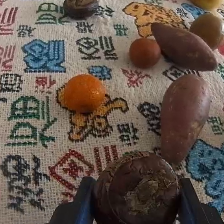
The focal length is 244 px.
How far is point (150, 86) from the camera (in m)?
0.24
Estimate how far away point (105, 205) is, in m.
0.10
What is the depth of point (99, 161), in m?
0.18
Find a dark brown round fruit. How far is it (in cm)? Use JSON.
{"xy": [137, 199], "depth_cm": 10.4}
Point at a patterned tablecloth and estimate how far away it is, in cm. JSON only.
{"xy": [27, 113], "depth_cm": 18.3}
